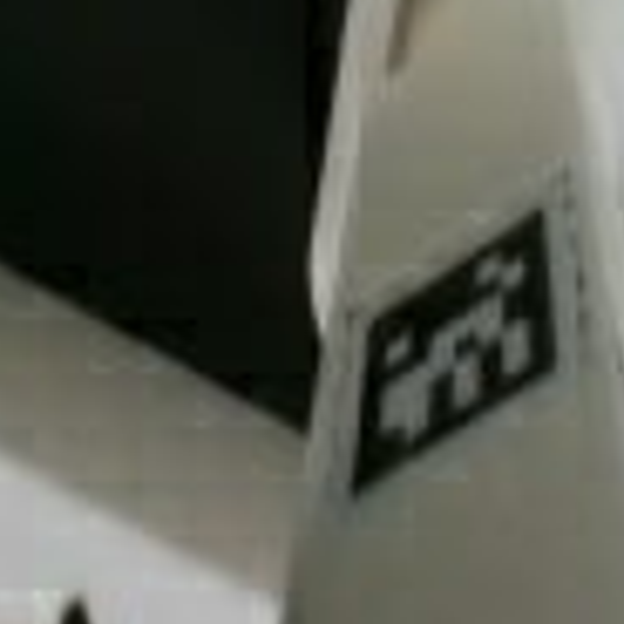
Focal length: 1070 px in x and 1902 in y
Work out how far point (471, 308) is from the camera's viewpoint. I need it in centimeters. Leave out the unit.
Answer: 10.7
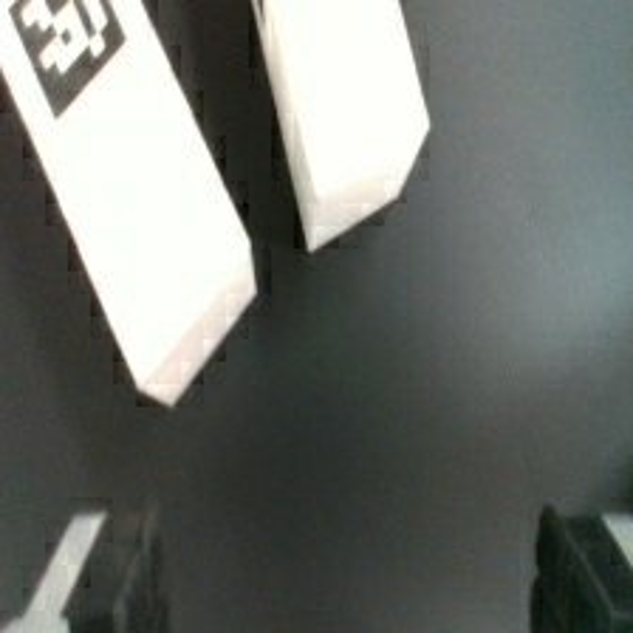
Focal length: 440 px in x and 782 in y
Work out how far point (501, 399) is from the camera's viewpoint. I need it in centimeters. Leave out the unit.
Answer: 13.6
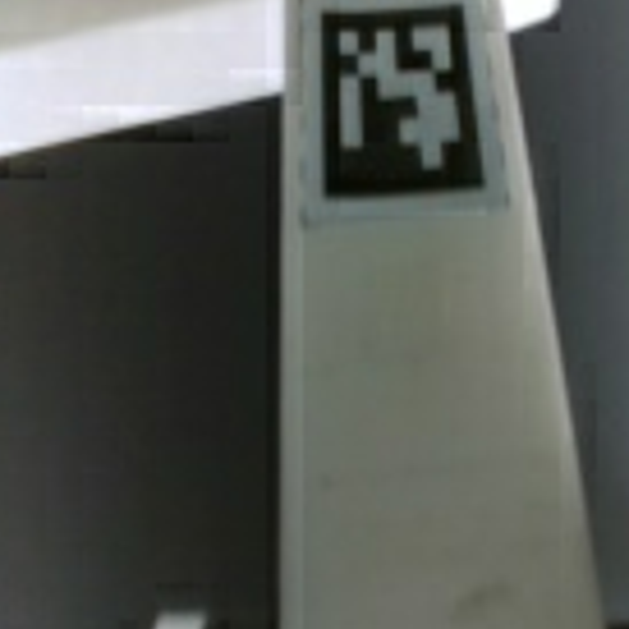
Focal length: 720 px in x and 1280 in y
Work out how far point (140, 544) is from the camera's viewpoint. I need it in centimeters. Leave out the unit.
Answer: 36.4
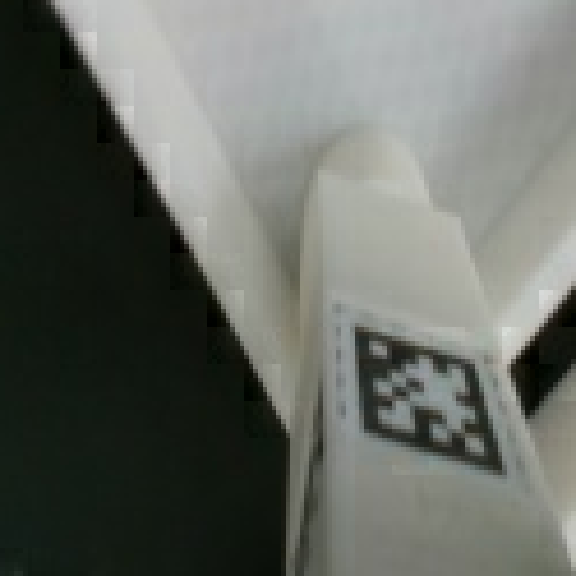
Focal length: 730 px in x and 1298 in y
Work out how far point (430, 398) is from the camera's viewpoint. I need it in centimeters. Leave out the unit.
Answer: 10.1
